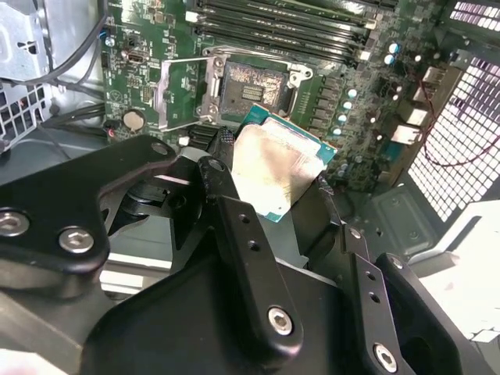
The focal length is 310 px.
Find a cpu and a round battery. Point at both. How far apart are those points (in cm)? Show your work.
Cpu: at (273, 168), depth ≈ 14.1 cm
Round battery: at (133, 119), depth ≈ 31.2 cm
Gap across the image ≈ 14.0 cm
Depth gap = 31.2 - 14.1 = 17.1 cm
Straight-line distance = sqrt(gap across the image^2 + depth gap^2) = sqrt(14.0^2 + 17.1^2) = 22.1 cm
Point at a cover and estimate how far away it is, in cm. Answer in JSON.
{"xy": [180, 93], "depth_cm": 30.2}
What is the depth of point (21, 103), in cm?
27.8
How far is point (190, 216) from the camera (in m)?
0.108
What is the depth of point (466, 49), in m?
0.250
